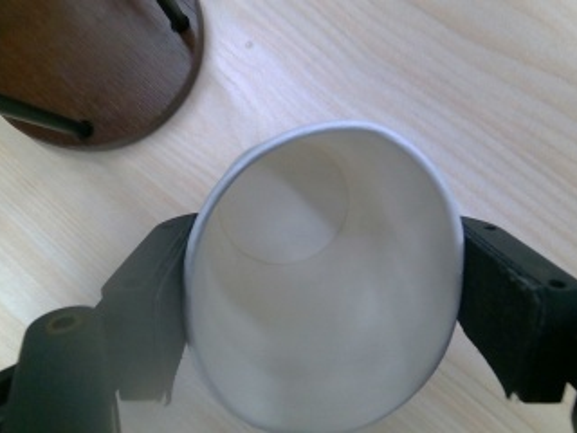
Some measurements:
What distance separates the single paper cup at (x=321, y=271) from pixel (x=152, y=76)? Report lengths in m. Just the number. 0.114
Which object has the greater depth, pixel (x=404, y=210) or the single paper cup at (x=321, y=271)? single paper cup at (x=321, y=271)
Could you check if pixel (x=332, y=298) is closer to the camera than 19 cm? yep
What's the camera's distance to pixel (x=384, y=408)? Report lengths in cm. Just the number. 8.9
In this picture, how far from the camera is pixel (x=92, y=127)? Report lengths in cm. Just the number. 17.4
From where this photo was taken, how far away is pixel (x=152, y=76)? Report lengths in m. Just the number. 0.173
